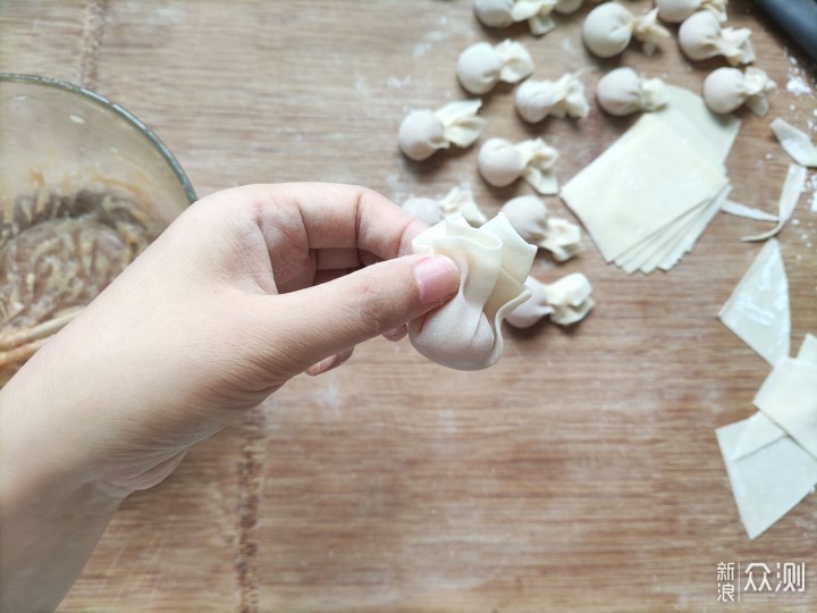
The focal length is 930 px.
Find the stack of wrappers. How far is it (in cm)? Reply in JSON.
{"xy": [657, 184], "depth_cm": 40.1}
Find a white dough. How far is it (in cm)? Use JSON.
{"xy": [476, 293], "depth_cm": 27.8}
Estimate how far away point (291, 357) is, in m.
0.26
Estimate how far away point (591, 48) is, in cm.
41.0
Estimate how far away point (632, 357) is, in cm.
38.5
